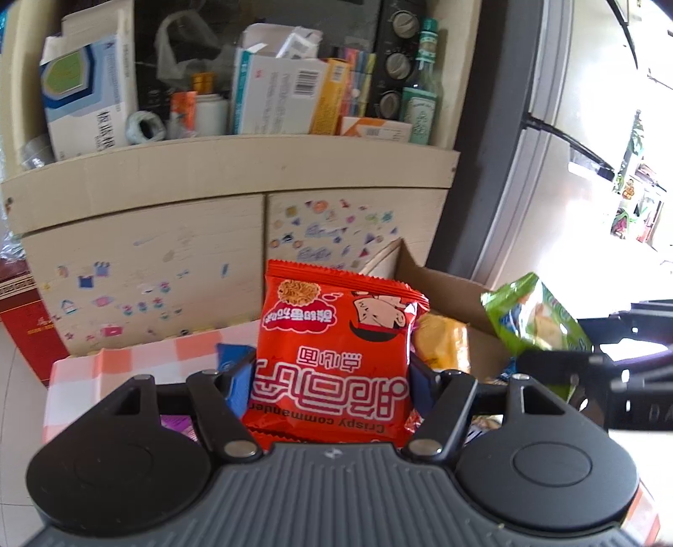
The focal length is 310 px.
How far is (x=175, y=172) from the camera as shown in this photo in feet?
0.788

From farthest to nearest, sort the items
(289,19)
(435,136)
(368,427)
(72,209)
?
(435,136), (289,19), (72,209), (368,427)

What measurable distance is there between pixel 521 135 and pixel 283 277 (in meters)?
0.420

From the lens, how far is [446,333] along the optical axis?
29.6cm

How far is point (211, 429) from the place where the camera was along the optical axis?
0.211 feet

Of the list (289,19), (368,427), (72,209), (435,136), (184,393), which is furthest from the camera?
(435,136)

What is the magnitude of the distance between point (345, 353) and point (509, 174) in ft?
1.376

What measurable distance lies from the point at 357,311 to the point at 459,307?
0.276 metres

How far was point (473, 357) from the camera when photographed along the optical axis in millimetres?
330

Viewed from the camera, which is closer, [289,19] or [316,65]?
[316,65]

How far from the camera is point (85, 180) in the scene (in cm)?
19.7

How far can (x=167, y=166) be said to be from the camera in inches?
9.18

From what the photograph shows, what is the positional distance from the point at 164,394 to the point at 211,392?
0.015 metres

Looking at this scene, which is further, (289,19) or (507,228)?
(507,228)

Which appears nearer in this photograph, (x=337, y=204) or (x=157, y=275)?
(x=157, y=275)

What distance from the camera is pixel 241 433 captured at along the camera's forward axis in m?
0.063

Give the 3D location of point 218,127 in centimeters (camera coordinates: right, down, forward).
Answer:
(-11.0, -14.9, 26.0)

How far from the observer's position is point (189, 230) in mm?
278

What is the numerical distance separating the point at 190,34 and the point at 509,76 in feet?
1.426

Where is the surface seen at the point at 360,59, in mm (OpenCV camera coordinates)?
(36, -282, 322)

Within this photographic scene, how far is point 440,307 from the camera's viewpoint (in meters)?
0.388

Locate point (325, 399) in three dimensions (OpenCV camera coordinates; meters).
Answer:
(-0.003, 0.045, 0.114)

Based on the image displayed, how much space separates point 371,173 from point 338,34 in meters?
0.191
